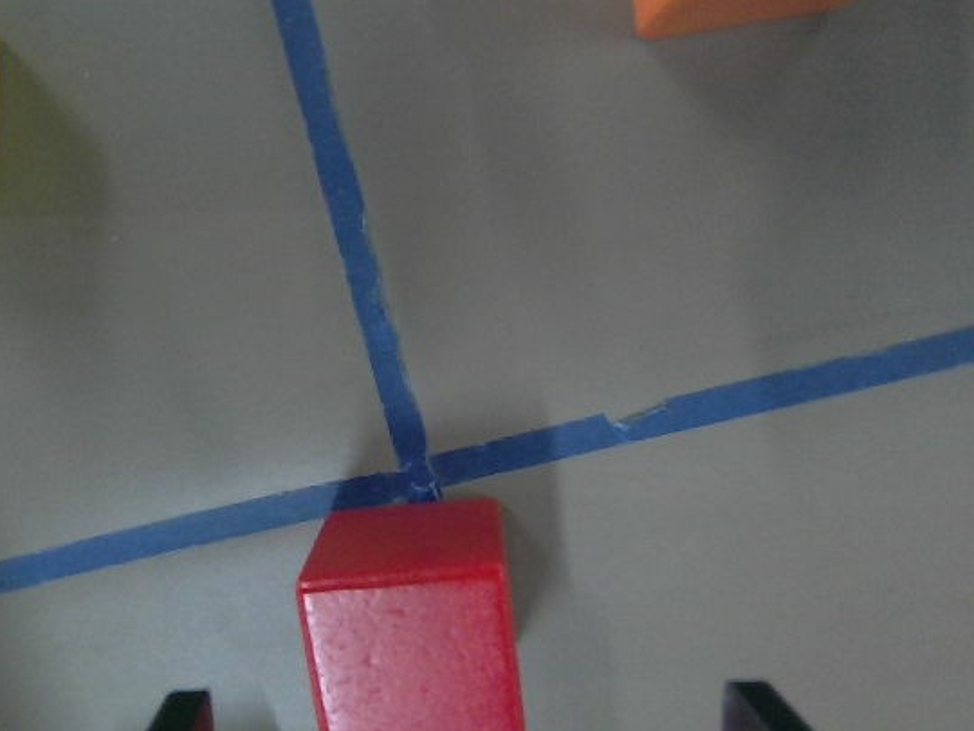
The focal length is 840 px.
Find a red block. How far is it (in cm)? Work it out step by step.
Location: (403, 587)
Edges: (305, 645), (511, 622)
Apparent span = √((511 - 305)² + (645 - 622)²) = 207 px
Real span ≈ 4.9 cm
Distance = focal length × real span / apparent span = 840 × 4.9 / 207 = 19.9 cm
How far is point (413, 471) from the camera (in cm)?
23.9
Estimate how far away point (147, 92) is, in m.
0.222
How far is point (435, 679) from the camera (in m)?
0.199
